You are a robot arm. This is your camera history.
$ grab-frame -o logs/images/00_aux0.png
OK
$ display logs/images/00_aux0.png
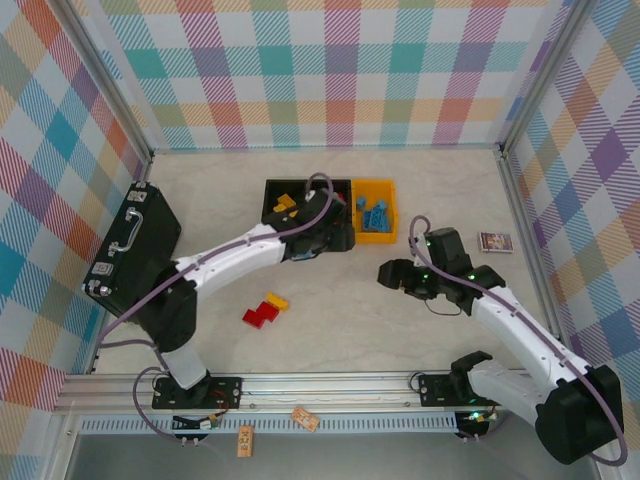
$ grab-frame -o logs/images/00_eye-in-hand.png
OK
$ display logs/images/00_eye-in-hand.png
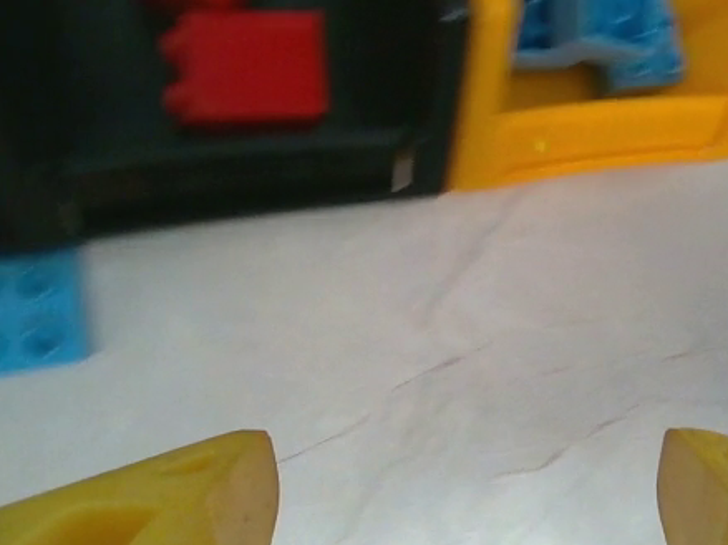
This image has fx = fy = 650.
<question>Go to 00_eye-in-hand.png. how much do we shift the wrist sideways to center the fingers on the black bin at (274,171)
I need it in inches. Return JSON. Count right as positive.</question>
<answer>{"right_in": -2.1}</answer>
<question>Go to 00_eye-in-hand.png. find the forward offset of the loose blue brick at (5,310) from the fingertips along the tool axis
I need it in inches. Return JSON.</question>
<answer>{"result_in": 3.1}</answer>
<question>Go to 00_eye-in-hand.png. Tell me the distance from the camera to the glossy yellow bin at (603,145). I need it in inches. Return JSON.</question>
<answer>{"result_in": 8.7}</answer>
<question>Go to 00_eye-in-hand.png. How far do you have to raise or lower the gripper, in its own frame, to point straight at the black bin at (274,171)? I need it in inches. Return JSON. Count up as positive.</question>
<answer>{"up_in": 0.2}</answer>
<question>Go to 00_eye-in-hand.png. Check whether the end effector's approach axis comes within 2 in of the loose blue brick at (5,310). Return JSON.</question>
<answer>{"result": false}</answer>
